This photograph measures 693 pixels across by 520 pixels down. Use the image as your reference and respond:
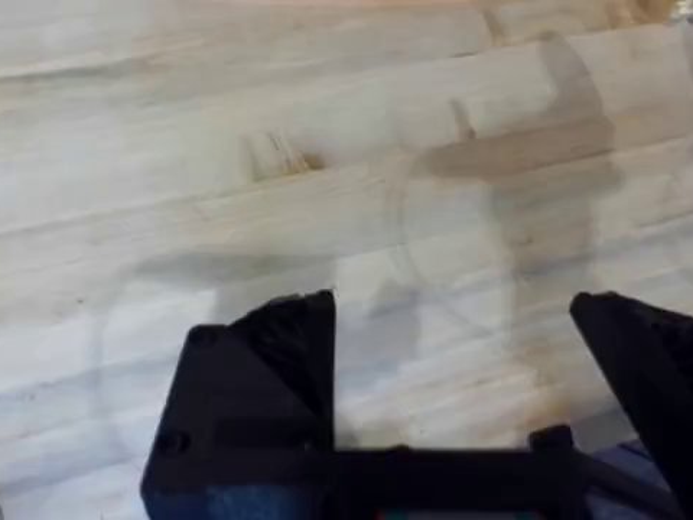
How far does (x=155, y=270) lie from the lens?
0.485 metres

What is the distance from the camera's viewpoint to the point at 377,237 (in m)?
0.531

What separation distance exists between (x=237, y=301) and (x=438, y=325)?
8.03 inches

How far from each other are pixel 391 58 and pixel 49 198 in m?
0.358

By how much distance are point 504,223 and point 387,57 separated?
21.2 cm

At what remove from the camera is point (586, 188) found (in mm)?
584

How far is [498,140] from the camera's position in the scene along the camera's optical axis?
56.5 centimetres

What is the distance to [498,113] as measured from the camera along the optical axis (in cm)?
56.7

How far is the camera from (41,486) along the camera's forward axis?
1.496 ft

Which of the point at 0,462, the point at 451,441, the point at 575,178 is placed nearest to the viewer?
the point at 0,462

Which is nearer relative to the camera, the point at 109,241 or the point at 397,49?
the point at 109,241

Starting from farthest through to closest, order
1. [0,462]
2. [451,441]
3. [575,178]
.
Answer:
[575,178]
[451,441]
[0,462]

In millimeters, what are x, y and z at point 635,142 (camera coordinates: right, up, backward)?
(325, 132, -600)

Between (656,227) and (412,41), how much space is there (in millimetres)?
343

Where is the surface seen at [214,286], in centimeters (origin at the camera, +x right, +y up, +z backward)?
(-12.5, -2.5, -49.6)

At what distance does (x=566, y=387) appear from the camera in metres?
0.567

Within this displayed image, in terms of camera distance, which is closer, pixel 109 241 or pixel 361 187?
pixel 109 241

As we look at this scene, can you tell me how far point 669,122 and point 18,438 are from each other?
0.745 meters

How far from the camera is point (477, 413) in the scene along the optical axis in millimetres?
544

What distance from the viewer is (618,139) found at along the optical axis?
59.6 centimetres

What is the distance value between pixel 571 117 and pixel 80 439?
59.2 cm

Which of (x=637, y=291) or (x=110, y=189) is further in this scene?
(x=637, y=291)

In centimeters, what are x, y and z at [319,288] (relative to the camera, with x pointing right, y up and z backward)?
(-2.6, -2.8, -51.5)
